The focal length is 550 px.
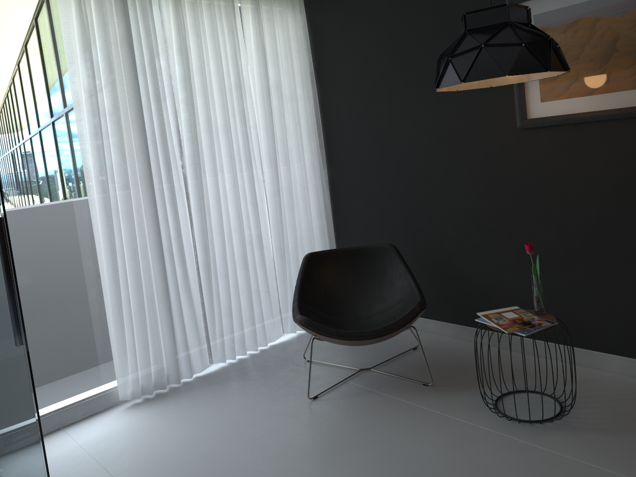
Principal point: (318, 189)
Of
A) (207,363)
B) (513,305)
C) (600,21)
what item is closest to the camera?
(600,21)

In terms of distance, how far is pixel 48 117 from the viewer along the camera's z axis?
3.06m

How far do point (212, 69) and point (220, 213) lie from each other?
964mm

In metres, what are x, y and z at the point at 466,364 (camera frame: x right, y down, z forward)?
(0.87, 1.03, 3.22)

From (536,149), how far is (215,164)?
6.44 ft

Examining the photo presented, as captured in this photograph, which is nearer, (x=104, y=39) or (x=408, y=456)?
(x=408, y=456)

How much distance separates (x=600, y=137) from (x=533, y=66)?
805 millimetres

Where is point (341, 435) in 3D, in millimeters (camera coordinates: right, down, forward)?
(111, 1170, 2608)

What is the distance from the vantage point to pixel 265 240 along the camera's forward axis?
3.90 meters

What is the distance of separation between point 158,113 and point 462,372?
2.35 m

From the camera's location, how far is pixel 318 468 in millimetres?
2366

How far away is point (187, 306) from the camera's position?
347 centimetres

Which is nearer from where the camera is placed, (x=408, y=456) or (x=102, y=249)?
(x=408, y=456)

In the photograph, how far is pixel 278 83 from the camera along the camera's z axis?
13.0ft

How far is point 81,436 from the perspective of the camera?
2.90 metres

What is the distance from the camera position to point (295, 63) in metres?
4.11

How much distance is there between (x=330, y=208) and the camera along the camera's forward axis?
4.32 metres

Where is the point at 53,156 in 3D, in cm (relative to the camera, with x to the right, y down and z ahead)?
(-148, -18, 307)

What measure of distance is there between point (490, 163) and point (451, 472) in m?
1.73

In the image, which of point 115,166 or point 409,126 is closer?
point 115,166

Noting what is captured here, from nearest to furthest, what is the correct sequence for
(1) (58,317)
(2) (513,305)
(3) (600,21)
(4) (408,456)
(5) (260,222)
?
(4) (408,456), (3) (600,21), (1) (58,317), (2) (513,305), (5) (260,222)

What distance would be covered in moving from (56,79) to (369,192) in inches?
85.1

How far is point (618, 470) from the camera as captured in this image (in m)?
2.12
